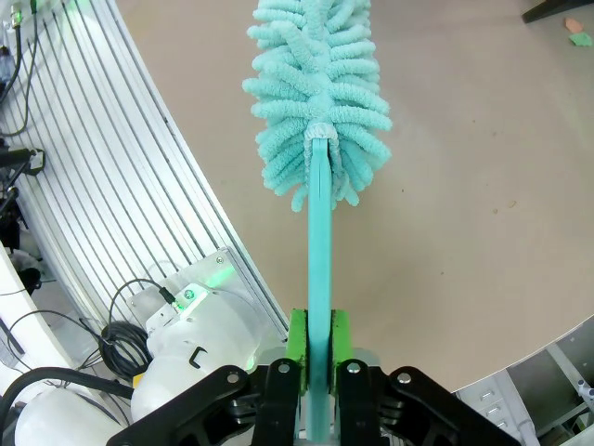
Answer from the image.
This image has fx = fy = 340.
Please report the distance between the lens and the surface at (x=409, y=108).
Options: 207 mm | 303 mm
303 mm
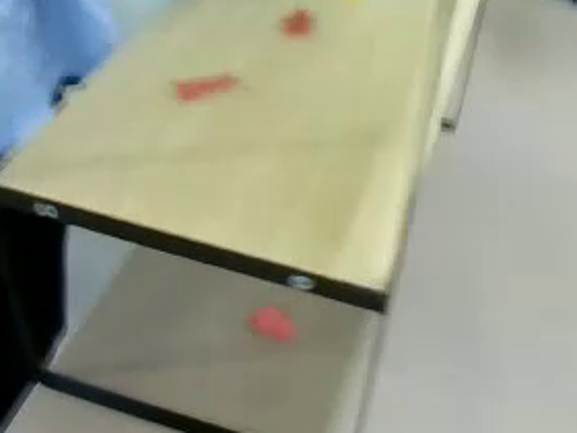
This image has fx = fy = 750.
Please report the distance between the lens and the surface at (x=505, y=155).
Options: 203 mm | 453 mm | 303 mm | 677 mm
677 mm
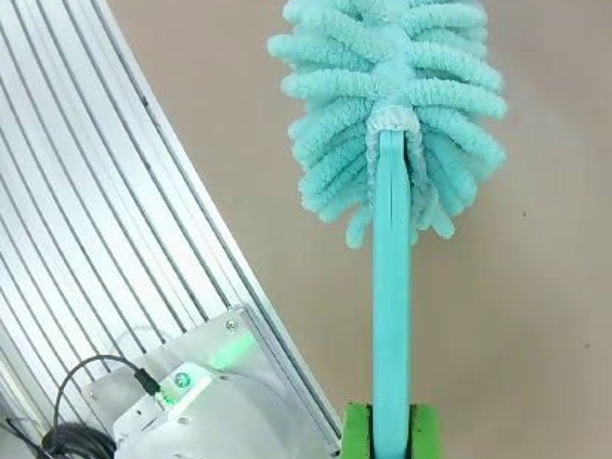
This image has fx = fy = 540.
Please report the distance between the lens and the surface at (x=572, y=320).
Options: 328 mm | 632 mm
328 mm
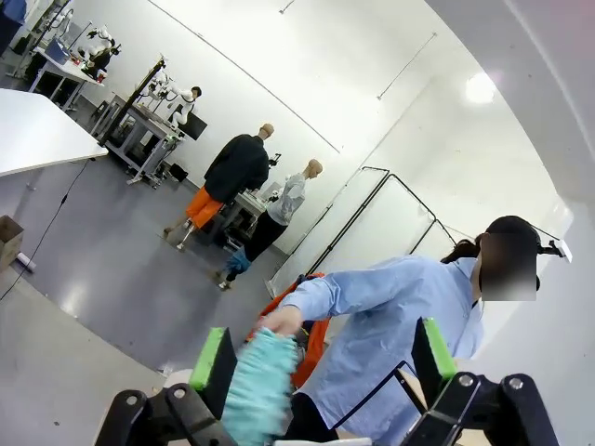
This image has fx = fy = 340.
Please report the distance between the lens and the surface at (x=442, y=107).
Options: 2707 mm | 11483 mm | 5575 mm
5575 mm
